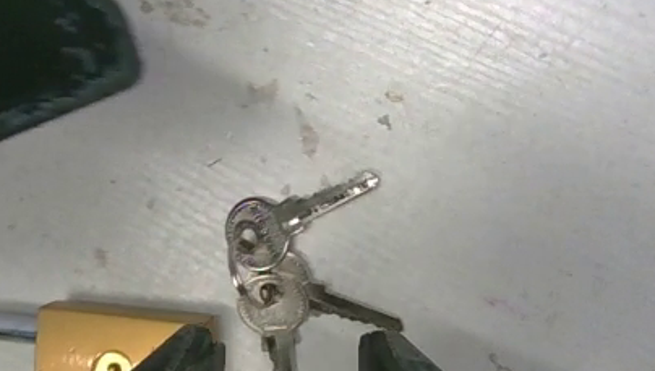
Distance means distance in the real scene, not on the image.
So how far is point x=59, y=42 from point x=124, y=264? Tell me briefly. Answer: Point x=59, y=42 and point x=124, y=264 sit about 0.112 metres from each other.
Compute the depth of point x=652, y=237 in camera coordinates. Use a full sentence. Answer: The estimated depth of point x=652, y=237 from the camera is 0.170 metres.
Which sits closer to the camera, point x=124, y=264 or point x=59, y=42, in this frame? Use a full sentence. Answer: From the camera's viewpoint, the closer of point x=124, y=264 and point x=59, y=42 is point x=59, y=42.
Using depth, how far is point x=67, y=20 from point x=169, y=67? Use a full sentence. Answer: Measured point to point, point x=67, y=20 and point x=169, y=67 are 0.092 metres apart.
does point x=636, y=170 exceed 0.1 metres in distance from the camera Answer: Yep
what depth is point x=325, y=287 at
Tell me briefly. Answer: The camera sees point x=325, y=287 at a depth of 0.189 metres.
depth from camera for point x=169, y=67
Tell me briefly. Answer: Along the camera's viewing axis, point x=169, y=67 is 0.192 metres out.
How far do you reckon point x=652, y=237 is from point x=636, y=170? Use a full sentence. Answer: A straight line from point x=652, y=237 to point x=636, y=170 would be 0.016 metres long.
